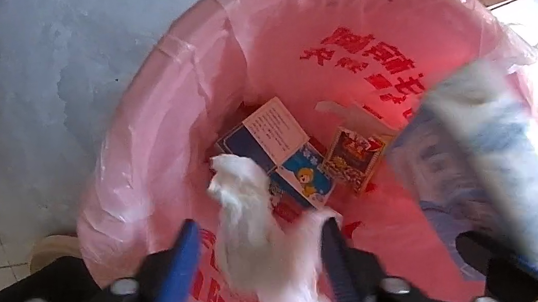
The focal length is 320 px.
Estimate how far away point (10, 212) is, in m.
0.36
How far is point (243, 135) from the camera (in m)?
0.32
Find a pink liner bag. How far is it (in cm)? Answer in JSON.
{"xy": [170, 106], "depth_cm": 13.3}
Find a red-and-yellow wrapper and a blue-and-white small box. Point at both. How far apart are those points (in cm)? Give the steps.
Red-and-yellow wrapper: at (358, 153), depth ≈ 32.6 cm
Blue-and-white small box: at (268, 148), depth ≈ 33.1 cm
Offset in the image plane ≈ 9.6 cm
Depth offset = 33.1 - 32.6 = 0.5 cm
Distance = √(offset in the image plane² + depth offset²) = √(9.6² + 0.5²) = 9.6 cm
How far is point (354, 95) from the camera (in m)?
0.29
